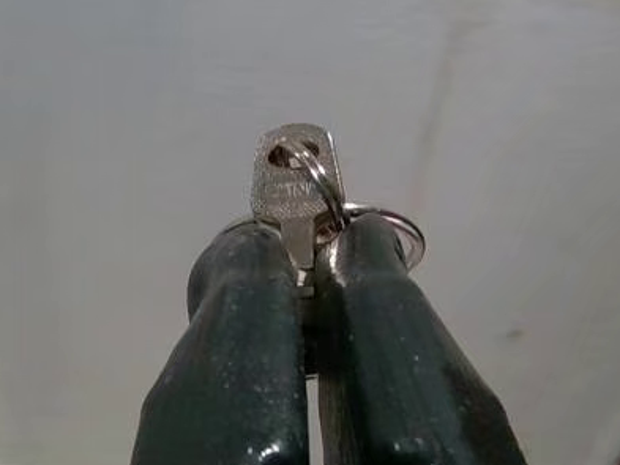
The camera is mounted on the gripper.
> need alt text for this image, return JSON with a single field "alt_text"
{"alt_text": "Small silver key with a metal ring held between two dark gripper fingers"}
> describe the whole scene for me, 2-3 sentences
Two dark, glossy gripper fingers reach up from the bottom of the frame and pinch a small silver key between their tips. A metal ring passes through the hole in the key's head, and part of a ring shows behind the right finger. Behind them is a plain greyish backdrop with a few faint marks.
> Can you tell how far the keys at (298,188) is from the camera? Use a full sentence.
The camera depth at the keys at (298,188) is 9.7 cm.
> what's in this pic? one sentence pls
A pair of dark gripper fingers is holding a silver key with a metal ring through its head.
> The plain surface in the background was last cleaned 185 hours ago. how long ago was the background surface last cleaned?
185 hours ago
